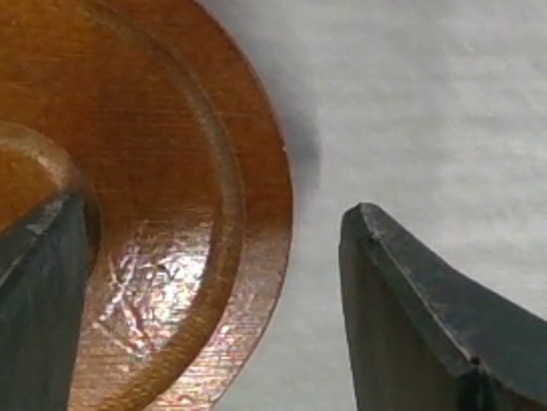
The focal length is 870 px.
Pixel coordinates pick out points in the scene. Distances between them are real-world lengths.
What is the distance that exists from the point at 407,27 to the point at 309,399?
0.08 meters

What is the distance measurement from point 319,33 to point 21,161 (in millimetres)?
57

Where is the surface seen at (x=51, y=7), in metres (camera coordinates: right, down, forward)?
(-0.034, -0.030, 0.127)

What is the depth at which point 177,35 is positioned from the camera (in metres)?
0.13

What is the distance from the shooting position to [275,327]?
0.18m

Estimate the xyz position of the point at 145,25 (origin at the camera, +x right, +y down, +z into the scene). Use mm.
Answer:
(-20, -28, 132)

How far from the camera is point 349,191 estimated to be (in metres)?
0.17

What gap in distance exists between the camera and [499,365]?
0.08 metres

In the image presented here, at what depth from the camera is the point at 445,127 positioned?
0.554 ft

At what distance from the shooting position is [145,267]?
15.0cm

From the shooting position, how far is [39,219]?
0.431ft

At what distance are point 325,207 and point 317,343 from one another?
0.099 feet

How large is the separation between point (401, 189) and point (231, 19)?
0.161 ft

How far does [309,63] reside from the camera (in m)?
0.16

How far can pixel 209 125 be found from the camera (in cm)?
14.2

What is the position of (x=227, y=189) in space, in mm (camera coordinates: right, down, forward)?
(-8, -3, 147)
